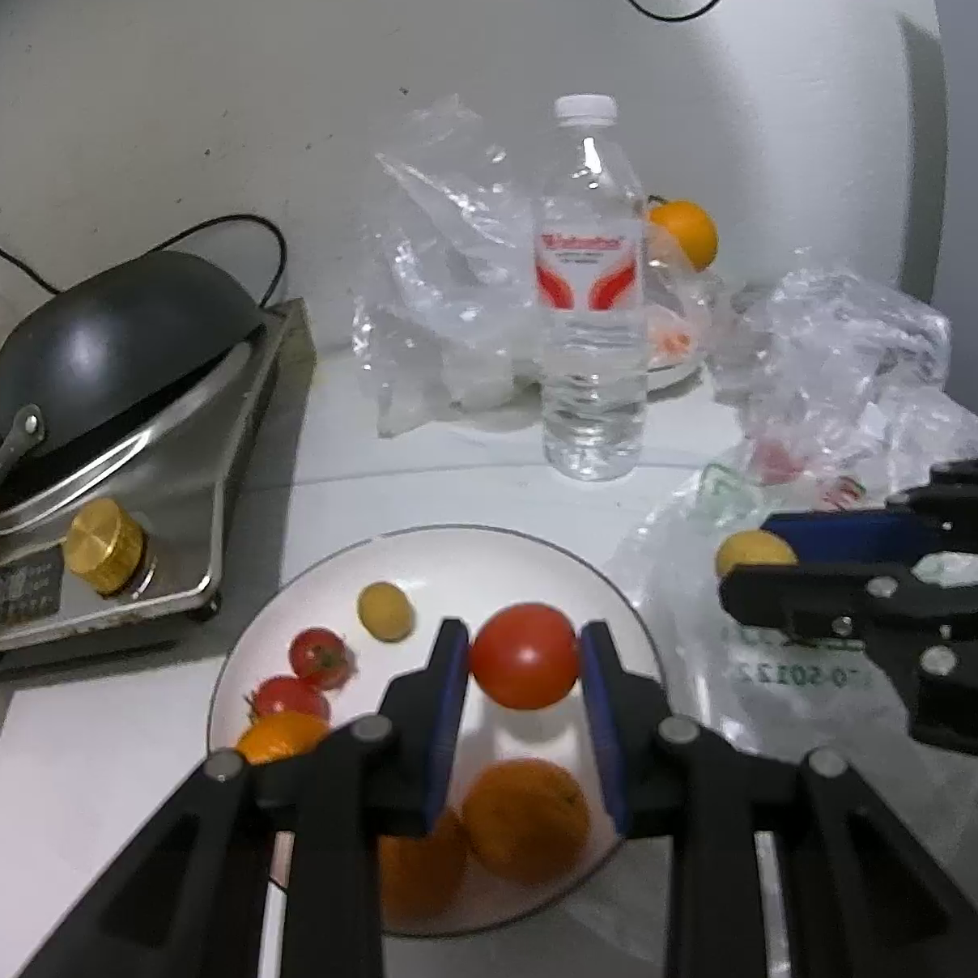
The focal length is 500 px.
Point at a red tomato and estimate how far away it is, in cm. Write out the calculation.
Position in the image: (525, 656)
Endpoints: (524, 603), (524, 710)
Span in pixels = 710 - 603 = 107 px
True span ≈ 2.6 cm
Depth = focal length × true span / span in pixels = 500 × 2.6 / 107 = 12.1 cm
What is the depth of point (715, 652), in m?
0.20
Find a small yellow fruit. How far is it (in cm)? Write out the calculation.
Position in the image: (384, 611)
Endpoints: (369, 584), (401, 640)
Span in pixels = √((401 - 369)² + (640 - 584)²) = 64 px
True span ≈ 2.9 cm
Depth = focal length × true span / span in pixels = 500 × 2.9 / 64 = 22.7 cm
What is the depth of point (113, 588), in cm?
16.1
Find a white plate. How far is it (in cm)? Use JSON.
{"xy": [589, 581], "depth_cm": 20.3}
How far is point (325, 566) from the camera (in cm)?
22.0
